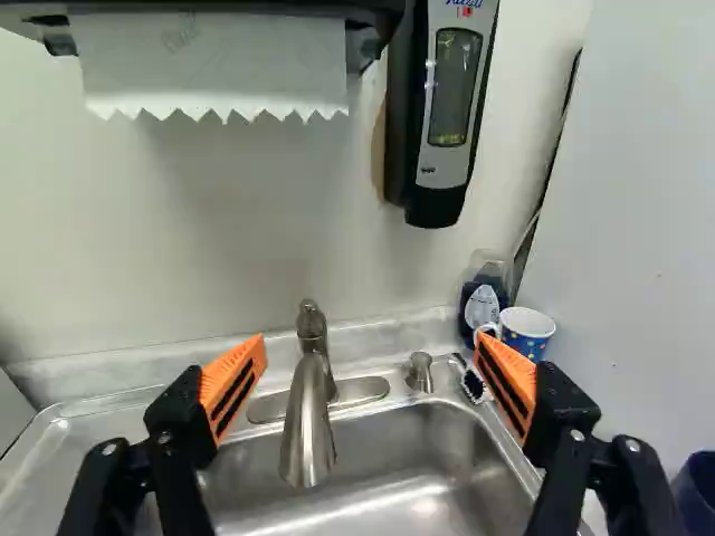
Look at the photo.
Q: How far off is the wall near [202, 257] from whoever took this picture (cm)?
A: 43.7cm
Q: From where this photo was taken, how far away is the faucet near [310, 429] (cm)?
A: 24.6cm
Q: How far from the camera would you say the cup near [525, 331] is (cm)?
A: 45.6cm
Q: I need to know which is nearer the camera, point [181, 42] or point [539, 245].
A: point [181, 42]
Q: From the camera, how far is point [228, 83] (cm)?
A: 20.8cm
